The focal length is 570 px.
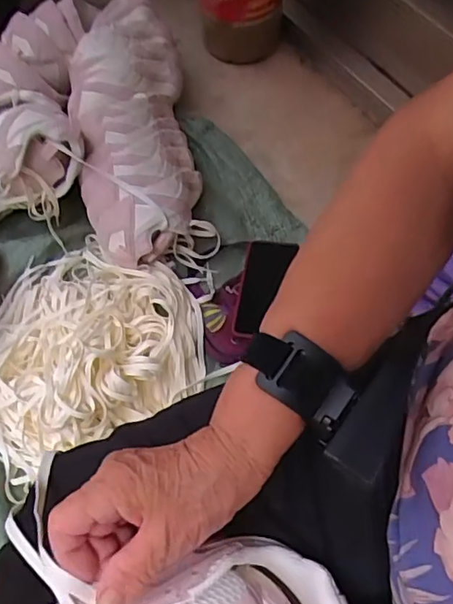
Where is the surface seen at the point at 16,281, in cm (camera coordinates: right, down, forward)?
(-31.6, -3.1, 84.8)

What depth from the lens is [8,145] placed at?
2.595 feet

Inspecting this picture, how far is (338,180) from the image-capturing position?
1.02m

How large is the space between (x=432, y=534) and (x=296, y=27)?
3.902 ft

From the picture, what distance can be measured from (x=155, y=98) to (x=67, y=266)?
33.1cm

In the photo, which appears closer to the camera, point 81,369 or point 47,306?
point 81,369

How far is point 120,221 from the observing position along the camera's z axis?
2.570ft

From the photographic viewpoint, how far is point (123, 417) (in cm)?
73.6

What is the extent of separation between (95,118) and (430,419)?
73.6 cm

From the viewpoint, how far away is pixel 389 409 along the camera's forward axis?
313 mm

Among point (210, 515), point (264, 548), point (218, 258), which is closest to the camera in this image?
point (210, 515)

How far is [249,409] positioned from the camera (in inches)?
11.79

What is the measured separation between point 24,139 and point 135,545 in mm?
617

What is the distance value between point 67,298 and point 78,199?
0.16 meters

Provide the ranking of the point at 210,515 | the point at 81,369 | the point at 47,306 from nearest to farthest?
1. the point at 210,515
2. the point at 81,369
3. the point at 47,306

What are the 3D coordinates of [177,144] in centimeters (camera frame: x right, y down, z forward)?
(-8.0, -25.6, 93.5)

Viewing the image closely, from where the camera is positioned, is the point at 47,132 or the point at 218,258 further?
the point at 218,258

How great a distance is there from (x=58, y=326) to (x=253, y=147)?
0.48 meters

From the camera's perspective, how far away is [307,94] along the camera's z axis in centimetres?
113.2

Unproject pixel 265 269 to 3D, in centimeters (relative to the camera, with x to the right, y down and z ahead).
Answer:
(6.2, -5.2, 89.7)

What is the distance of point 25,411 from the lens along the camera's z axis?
716 mm

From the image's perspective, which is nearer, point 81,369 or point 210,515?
point 210,515

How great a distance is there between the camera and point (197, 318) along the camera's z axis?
0.81 metres
